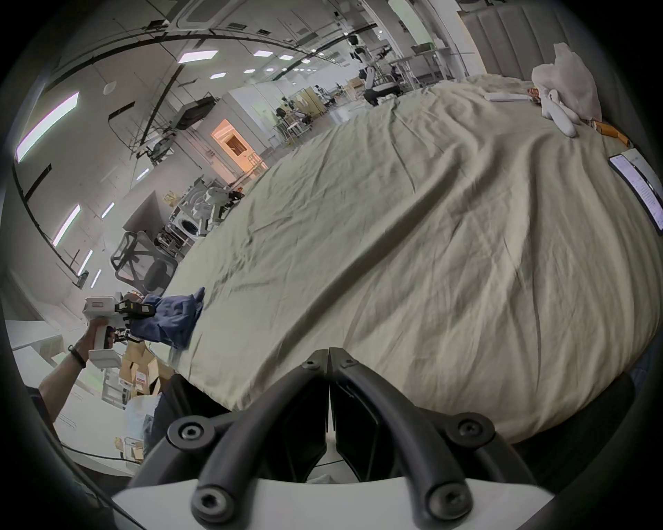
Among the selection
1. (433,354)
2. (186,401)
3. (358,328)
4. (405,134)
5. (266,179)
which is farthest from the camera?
(266,179)

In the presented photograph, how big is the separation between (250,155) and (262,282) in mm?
7639

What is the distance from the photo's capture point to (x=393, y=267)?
19.7 centimetres

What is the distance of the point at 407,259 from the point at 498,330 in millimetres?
112

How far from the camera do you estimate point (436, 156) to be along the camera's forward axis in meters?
0.26

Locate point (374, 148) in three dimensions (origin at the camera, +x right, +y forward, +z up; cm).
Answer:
(10.0, 39.8, 27.2)

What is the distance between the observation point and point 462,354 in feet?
0.38

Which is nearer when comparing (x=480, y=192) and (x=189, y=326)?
(x=480, y=192)

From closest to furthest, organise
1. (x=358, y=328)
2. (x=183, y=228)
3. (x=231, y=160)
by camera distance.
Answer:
(x=358, y=328) < (x=183, y=228) < (x=231, y=160)

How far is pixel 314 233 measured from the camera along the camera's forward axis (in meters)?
0.31

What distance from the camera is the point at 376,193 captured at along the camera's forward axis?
11.33 inches

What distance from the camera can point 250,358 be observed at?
22.5 cm

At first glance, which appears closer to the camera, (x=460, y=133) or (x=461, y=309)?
(x=461, y=309)

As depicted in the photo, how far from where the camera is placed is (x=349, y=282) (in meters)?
0.21

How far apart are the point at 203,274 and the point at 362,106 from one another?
4771mm

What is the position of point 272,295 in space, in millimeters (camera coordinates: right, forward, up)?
(-86, 277, -44)

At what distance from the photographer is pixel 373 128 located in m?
0.50

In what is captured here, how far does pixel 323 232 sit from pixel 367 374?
0.809ft

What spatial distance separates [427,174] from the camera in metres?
0.25

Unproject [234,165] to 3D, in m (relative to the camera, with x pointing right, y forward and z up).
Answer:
(-3.743, 6.338, 3.840)

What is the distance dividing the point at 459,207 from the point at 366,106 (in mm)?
4731

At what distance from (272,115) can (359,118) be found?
7.21 metres

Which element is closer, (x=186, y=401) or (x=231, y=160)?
(x=186, y=401)
